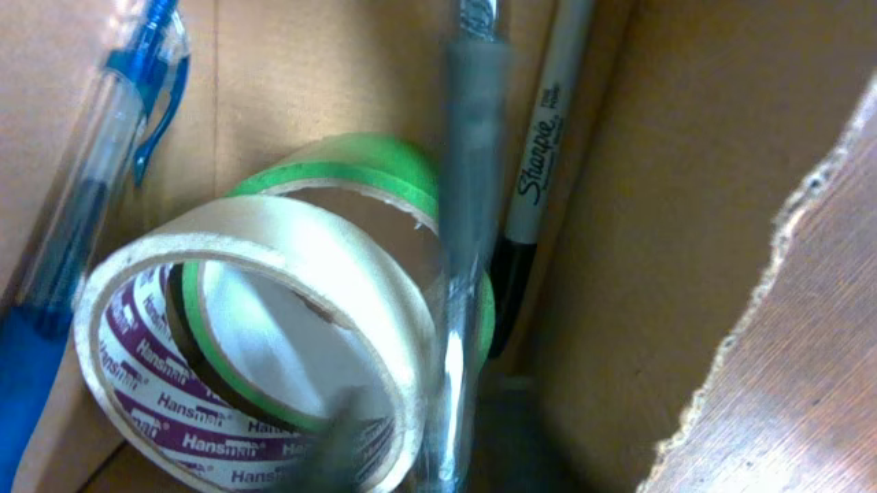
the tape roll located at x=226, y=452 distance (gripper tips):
7.7 centimeters
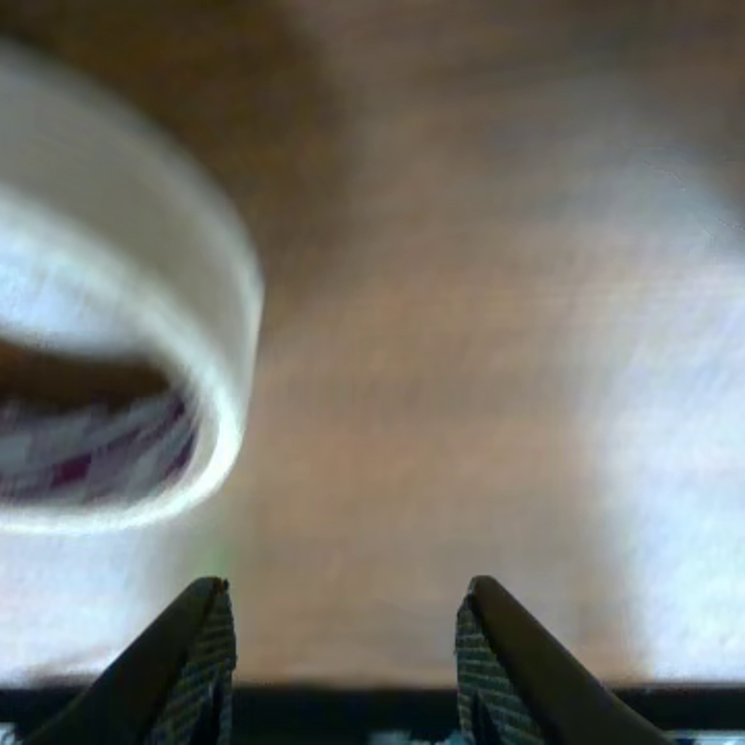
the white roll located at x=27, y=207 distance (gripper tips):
6.6 centimeters
